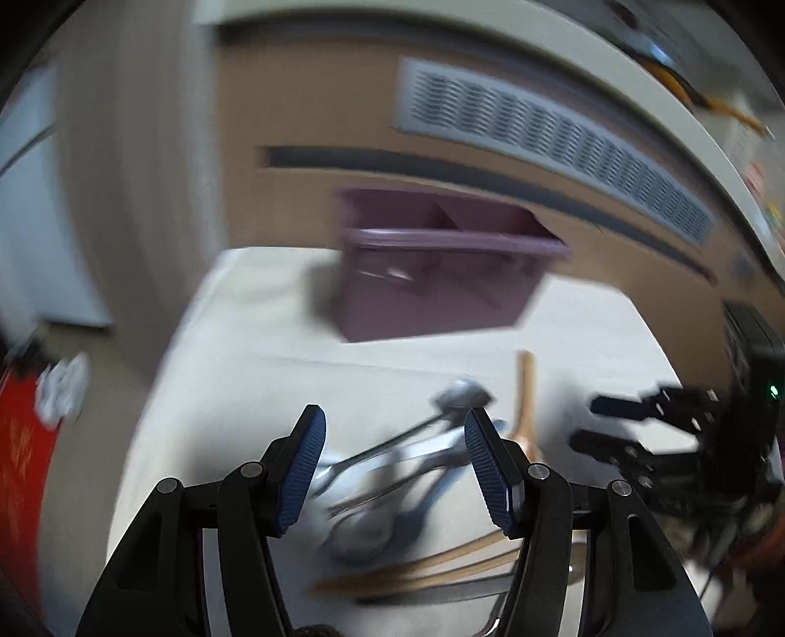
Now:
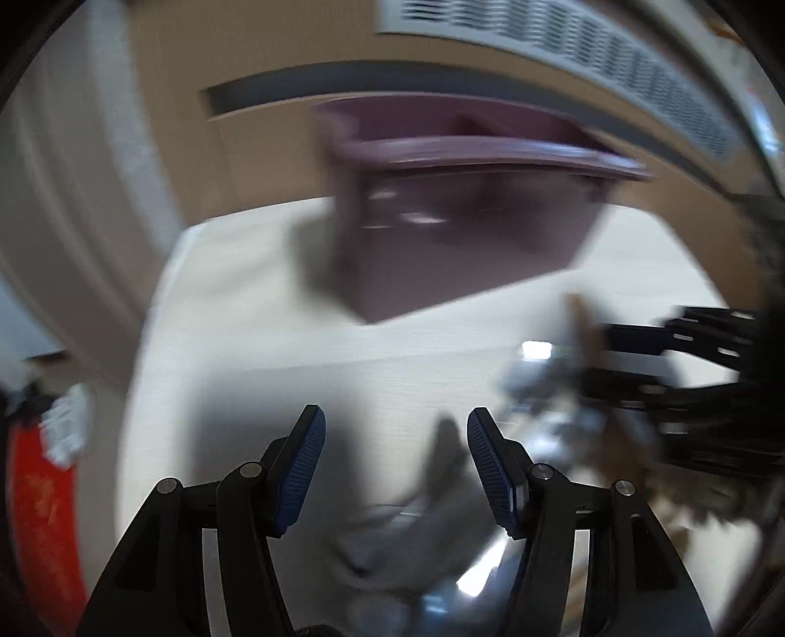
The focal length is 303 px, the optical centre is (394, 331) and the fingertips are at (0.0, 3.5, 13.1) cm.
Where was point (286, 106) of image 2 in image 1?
[318, 174]
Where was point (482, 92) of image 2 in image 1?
[464, 181]
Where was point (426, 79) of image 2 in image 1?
[425, 170]
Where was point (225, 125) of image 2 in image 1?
[271, 177]
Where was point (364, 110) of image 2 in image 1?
[366, 200]
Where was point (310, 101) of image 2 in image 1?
[337, 175]
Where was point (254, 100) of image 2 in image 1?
[296, 164]
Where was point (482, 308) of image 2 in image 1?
[434, 344]
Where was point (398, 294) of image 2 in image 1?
[372, 325]
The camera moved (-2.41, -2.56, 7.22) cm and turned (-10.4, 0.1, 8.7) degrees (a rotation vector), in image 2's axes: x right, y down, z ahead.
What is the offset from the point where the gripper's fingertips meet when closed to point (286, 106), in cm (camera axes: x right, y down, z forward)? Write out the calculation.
Match in image 1: (318, 174)
Lens distortion: too large to triangulate
Depth ≈ 18.2 cm
Right of the camera ≈ -8.6 cm
Down from the camera ≈ -18.1 cm
Offset = (right, down, depth) - fingertips = (-8.6, -18.1, 18.2) - (0.0, 3.5, 13.1) = (-8.6, -21.6, 5.1) cm
Between the fingers? no
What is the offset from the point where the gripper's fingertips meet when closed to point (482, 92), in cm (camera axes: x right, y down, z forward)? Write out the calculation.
Match in image 1: (464, 181)
Lens distortion: too large to triangulate
Depth ≈ 19.5 cm
Right of the camera ≈ 7.7 cm
Down from the camera ≈ -20.9 cm
Offset = (right, down, depth) - fingertips = (7.7, -20.9, 19.5) - (0.0, 3.5, 13.1) = (7.7, -24.4, 6.4) cm
Between the fingers? no
